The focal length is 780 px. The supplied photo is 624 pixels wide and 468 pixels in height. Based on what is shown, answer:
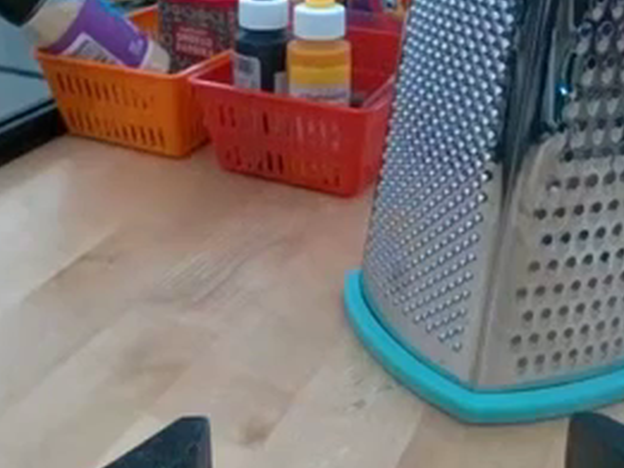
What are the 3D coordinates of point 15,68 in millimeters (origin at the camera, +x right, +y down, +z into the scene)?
(-1225, -679, 3265)

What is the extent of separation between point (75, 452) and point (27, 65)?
130.78 inches

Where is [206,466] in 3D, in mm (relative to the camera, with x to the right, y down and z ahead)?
(-13, 30, 96)

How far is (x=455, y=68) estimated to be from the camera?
262 mm

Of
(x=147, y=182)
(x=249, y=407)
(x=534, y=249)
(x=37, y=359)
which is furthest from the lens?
(x=147, y=182)

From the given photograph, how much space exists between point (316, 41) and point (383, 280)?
0.533 ft

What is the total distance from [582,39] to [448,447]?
141mm

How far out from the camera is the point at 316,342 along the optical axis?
0.323 meters

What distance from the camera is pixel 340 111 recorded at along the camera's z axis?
422 mm

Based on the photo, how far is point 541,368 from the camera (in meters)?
0.284

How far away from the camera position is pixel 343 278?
0.367 m

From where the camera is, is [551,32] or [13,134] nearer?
[551,32]

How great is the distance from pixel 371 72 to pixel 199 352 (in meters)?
0.288

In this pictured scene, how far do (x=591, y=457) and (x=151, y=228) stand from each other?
33.7 centimetres

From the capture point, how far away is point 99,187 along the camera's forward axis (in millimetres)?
451

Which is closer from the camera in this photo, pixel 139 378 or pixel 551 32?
pixel 551 32

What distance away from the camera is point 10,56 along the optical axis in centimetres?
337.5

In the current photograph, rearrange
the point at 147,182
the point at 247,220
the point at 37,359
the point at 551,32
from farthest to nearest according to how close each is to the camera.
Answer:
the point at 147,182, the point at 247,220, the point at 37,359, the point at 551,32

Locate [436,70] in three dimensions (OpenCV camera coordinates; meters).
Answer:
(0.043, -0.056, 0.272)

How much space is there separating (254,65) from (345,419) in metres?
0.240

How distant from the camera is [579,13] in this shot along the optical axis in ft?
0.759

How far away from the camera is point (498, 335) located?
273 mm
